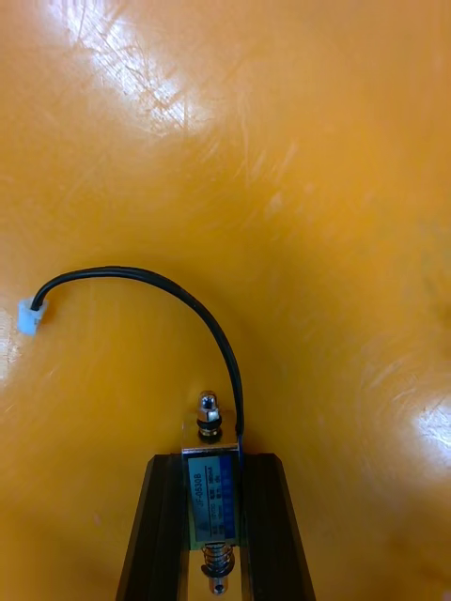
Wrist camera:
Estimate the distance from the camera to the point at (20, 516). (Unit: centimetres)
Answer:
11.0
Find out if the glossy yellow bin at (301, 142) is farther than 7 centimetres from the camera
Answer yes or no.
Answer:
yes
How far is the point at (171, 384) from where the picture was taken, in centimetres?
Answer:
10.0
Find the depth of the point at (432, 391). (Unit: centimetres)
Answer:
10.1
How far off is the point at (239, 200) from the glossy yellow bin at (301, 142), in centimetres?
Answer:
1.9
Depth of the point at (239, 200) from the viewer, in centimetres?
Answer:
8.8
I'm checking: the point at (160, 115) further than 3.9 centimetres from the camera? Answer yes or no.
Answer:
yes
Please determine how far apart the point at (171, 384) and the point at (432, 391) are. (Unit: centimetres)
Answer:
7.2
